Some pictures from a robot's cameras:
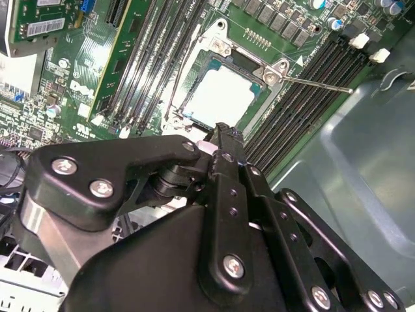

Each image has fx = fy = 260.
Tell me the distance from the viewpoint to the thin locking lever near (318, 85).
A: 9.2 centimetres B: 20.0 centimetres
B
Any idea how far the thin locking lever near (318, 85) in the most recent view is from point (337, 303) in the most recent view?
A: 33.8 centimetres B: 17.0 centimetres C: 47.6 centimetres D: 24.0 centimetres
B
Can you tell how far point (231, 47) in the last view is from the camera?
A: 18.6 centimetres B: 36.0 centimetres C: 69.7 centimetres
A
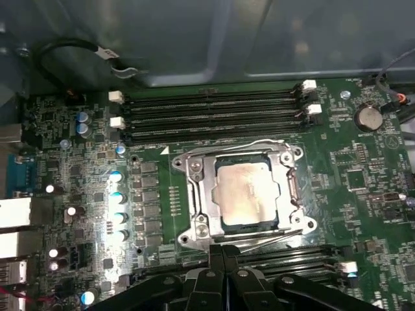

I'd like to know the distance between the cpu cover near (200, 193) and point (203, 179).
1.1 centimetres
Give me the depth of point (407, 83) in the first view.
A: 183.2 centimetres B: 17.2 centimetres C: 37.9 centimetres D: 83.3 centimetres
B
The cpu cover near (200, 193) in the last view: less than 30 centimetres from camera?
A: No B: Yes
B
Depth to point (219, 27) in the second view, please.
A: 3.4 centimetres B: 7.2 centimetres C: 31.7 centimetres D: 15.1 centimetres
D
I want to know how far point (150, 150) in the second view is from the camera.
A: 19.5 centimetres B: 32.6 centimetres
A
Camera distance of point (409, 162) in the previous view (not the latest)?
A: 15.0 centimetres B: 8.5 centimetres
A
